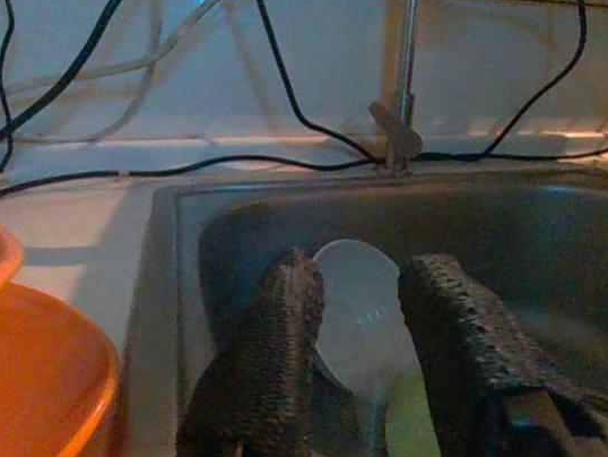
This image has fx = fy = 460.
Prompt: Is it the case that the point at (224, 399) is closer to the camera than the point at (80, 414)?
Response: Yep.

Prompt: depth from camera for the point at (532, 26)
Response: Close to 54.6 cm.

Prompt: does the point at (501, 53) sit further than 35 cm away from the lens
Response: Yep.

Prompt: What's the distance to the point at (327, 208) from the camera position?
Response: Roughly 44.8 cm.

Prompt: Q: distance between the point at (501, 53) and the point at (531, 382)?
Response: Estimated: 57.9 cm.

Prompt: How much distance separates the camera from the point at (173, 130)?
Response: The camera is 48.7 cm from the point at (173, 130).

